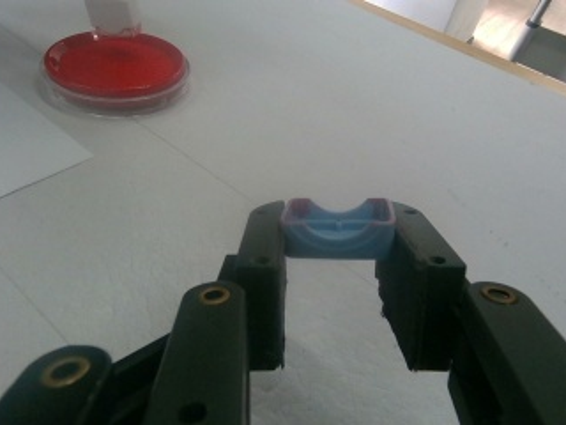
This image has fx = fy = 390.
What distance is the blue cap @ (336,234) from the camera at? A rough figure will do. -> approximately 77 mm
For point (535,107) and point (197,146), which is farther from the camera? -> point (535,107)
What distance is point (358,392) from the camera at? A rough figure will do. -> approximately 127 mm
